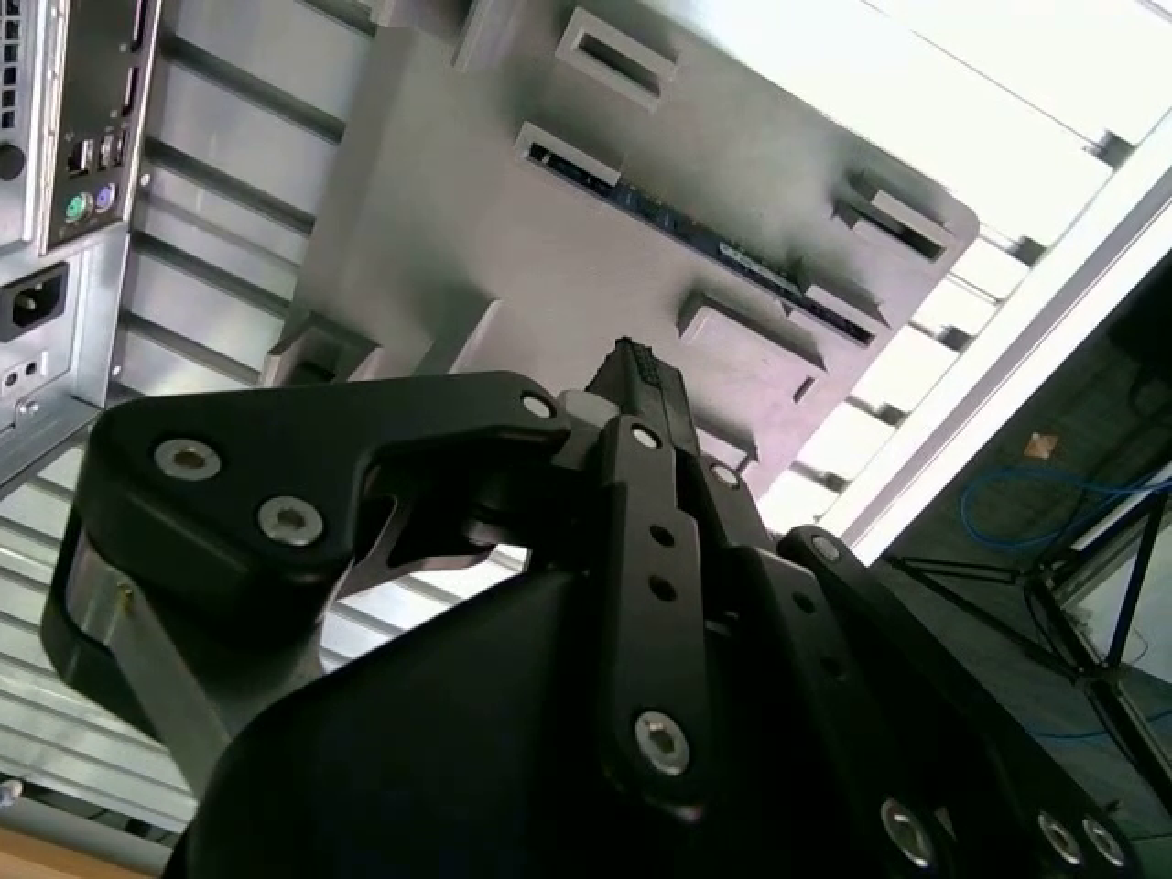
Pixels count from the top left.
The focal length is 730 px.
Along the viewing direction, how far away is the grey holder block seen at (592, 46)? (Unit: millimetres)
222 millimetres

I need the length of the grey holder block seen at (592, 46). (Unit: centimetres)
3.4 centimetres

